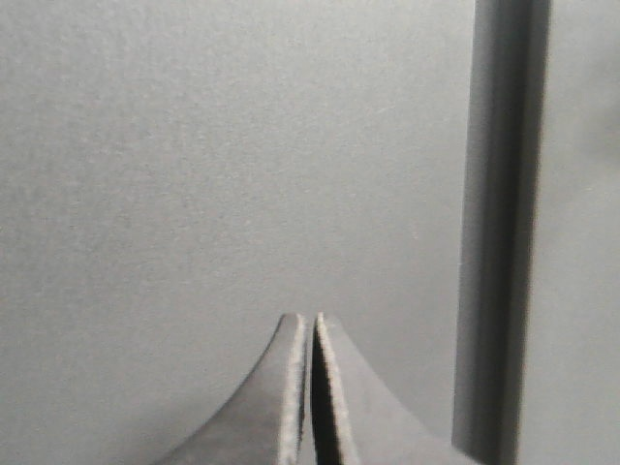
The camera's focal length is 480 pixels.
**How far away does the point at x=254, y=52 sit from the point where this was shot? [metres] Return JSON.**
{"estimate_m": 0.241}

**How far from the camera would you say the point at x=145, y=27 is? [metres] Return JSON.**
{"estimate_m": 0.211}

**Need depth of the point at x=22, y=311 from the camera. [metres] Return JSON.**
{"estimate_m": 0.195}

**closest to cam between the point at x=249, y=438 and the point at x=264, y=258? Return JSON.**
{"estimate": "point at x=249, y=438"}

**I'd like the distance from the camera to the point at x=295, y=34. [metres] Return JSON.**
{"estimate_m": 0.253}

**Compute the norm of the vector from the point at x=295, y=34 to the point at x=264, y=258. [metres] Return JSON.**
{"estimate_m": 0.120}

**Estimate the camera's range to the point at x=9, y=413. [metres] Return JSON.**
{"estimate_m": 0.199}

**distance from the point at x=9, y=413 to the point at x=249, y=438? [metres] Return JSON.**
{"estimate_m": 0.183}

